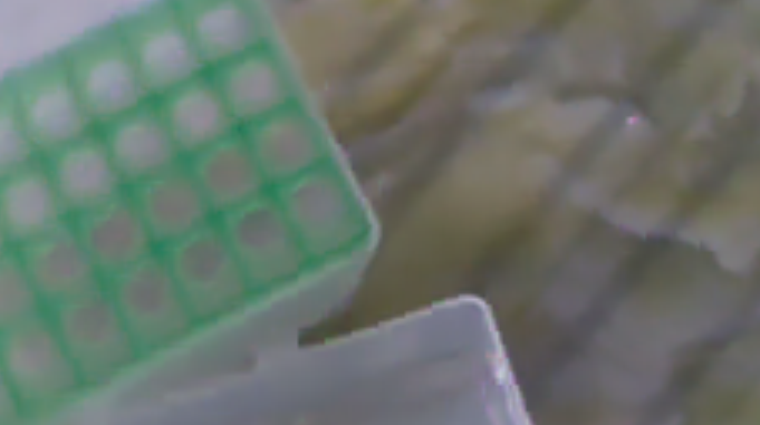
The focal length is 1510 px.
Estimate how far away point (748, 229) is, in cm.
54.1
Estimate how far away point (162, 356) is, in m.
0.399
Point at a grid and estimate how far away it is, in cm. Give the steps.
Pixel: (98, 215)
Edge pixels: (29, 67), (178, 356)
Apparent size = sqrt((178 - 29)**2 + (356 - 67)**2) = 325 px
True size ~ 8.7 cm
Depth = focal length * true size / apparent size = 1510 * 8.7 / 325 = 40.4 cm
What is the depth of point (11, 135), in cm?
40.0
